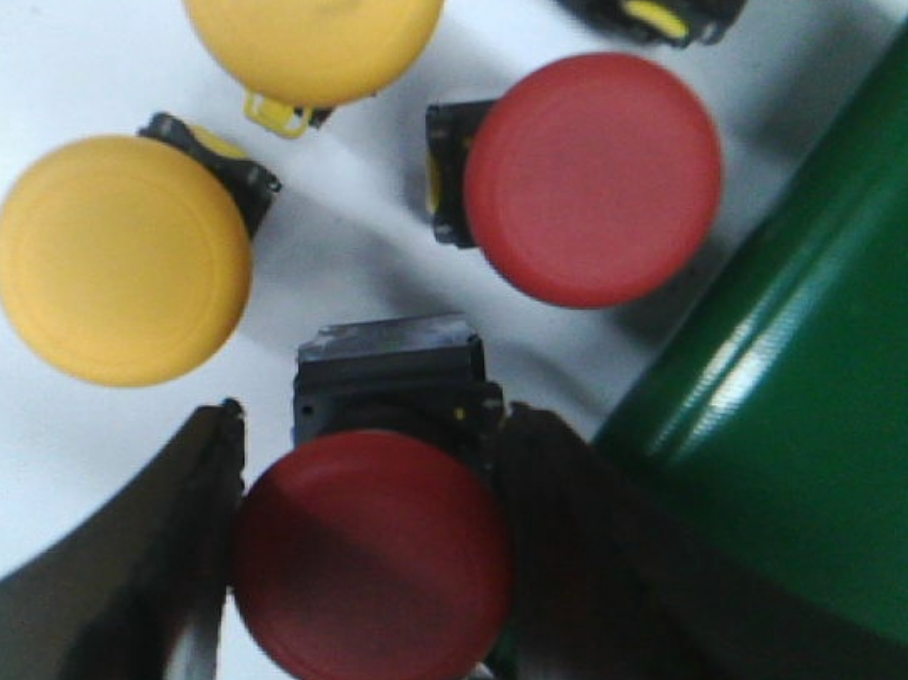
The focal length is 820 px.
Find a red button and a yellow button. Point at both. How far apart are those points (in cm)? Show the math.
Red button: at (593, 170), depth: about 12.2 cm
Yellow button: at (124, 253), depth: about 12.2 cm
Difference in the image plane: about 7.0 cm
Depth difference = 12.2 - 12.2 = 0.0 cm
Total distance = sqrt(difference in the image plane^2 + depth difference^2) = sqrt(7.0^2 + 0.0^2) = 7.0 cm
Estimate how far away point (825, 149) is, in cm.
13.7
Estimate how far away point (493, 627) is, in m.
0.111
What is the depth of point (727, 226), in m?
0.200
